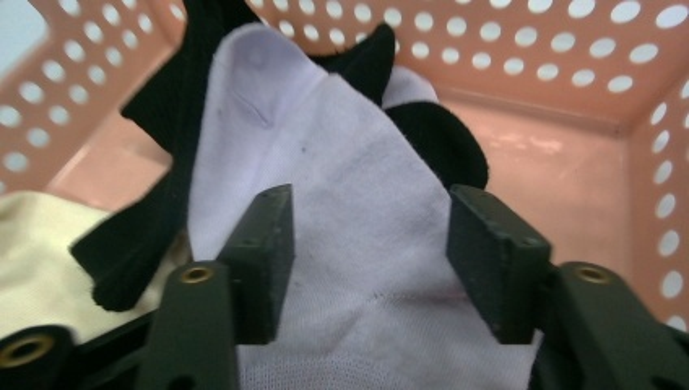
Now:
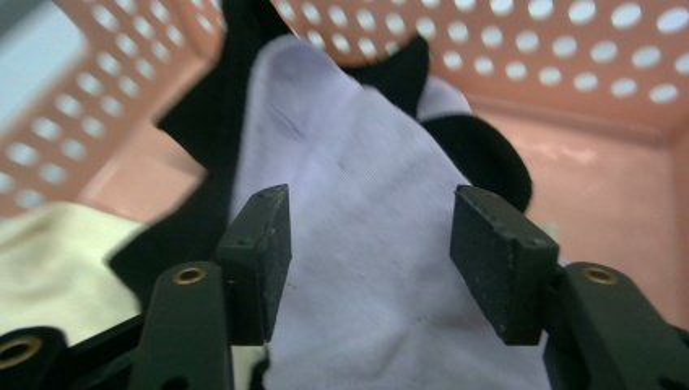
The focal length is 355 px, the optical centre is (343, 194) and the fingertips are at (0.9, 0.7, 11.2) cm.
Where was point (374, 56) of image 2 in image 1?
[343, 44]
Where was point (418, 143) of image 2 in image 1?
[379, 128]
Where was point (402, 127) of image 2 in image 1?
[366, 114]
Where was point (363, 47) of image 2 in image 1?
[332, 36]
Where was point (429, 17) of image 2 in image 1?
[396, 7]
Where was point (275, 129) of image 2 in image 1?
[240, 116]
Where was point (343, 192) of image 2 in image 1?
[303, 174]
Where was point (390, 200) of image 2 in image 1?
[349, 180]
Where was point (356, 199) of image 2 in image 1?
[315, 179]
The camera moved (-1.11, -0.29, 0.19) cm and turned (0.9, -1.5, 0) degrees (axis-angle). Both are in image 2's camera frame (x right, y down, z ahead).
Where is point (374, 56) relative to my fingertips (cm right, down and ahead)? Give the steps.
Match in image 1: (343, 44)
Lens distortion: small
Corrected for the turn = (343, 44) rotated by (-0.9, 1.5, 0) degrees = (352, 50)
Shift in x = 352 - 374 = -22 px
Pixels from centre = 352 - 343 = 9 px
Depth = (focal length * move right - pixels from centre * move ahead) / shift = (355 * (-1.11) - 9 * 0.19) / (-22) = (-394.05 - 1.71) / (-22) = -395.76 / (-22) = 18.0 cm
Right of the camera = (x - centre x) * depth / focal length = (374 - 343) * 18.0 / 355 = 1.6 cm
Down from the camera = (y - centre y) * depth / focal length = (56 - 194) * 18.0 / 355 = -7.0 cm
From the fingertips = (right, down, depth) - fingertips = (1.6, -7.0, 18.0) - (0.9, 0.7, 11.2) = (0.7, -7.7, 6.8) cm
Is that point where the fingertips would close? no
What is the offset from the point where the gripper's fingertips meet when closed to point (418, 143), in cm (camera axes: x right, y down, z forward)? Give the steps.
Match in image 1: (379, 128)
Lens distortion: small
Corrected for the turn = (379, 128) rotated by (-0.9, 1.5, 0) degrees = (388, 134)
Shift in x = 388 - 418 = -30 px
Pixels from centre = 388 - 343 = 45 px
Depth = (focal length * move right - pixels from centre * move ahead) / shift = (355 * (-1.11) - 45 * 0.19) / (-30) = (-394.05 - 8.55) / (-30) = -402.6 / (-30) = 13.4 cm
Right of the camera = (x - centre x) * depth / focal length = (418 - 343) * 13.4 / 355 = 2.8 cm
Down from the camera = (y - centre y) * depth / focal length = (143 - 194) * 13.4 / 355 = -1.9 cm
From the fingertips = (right, down, depth) - fingertips = (2.8, -1.9, 13.4) - (0.9, 0.7, 11.2) = (1.9, -2.6, 2.2) cm
Is that point where the fingertips would close? no
